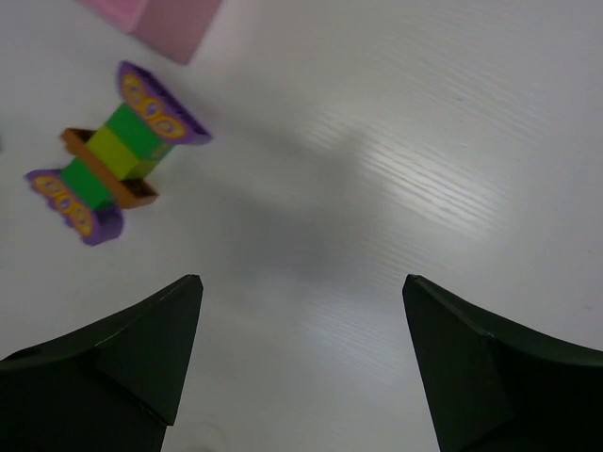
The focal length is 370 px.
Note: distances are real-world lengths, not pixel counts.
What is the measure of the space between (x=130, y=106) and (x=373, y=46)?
15.8 centimetres

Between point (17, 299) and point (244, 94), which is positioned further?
point (17, 299)

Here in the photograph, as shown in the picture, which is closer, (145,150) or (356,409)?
(145,150)

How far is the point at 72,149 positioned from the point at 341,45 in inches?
7.30

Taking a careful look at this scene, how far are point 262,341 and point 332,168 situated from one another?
140 millimetres

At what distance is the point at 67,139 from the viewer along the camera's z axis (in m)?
0.235

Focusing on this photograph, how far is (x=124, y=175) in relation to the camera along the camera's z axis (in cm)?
23.7

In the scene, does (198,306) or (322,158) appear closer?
(198,306)

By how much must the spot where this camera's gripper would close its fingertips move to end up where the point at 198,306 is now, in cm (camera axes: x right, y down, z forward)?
(-4.1, 0.9, -0.2)

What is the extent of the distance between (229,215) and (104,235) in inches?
3.41

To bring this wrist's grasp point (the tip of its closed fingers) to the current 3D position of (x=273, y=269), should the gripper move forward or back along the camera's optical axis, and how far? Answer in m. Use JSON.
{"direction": "forward", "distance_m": 0.123}

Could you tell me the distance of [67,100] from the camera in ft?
0.857

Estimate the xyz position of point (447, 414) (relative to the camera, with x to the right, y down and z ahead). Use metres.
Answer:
(0.040, 0.053, 0.107)

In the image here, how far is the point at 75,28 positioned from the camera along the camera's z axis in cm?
25.1

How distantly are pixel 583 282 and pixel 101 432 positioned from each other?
0.293 meters

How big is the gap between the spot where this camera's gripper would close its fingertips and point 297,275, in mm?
122

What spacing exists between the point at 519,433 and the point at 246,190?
0.721 feet

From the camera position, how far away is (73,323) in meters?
0.295

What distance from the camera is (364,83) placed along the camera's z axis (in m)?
0.241

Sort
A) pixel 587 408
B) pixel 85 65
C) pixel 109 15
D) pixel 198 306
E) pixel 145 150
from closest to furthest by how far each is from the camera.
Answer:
pixel 587 408
pixel 198 306
pixel 109 15
pixel 145 150
pixel 85 65

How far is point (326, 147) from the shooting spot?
9.90 inches

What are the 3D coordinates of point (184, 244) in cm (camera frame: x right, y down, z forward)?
(-9.2, 1.0, 27.4)

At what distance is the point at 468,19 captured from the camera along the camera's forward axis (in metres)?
0.229

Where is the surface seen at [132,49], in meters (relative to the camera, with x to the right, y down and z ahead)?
(-0.120, -0.124, 0.251)

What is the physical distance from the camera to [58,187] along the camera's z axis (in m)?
0.241

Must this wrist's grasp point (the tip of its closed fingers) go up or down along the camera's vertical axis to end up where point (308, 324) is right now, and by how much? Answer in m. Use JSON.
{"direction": "down", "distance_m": 0.048}

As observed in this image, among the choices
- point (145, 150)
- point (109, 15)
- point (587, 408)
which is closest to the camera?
point (587, 408)
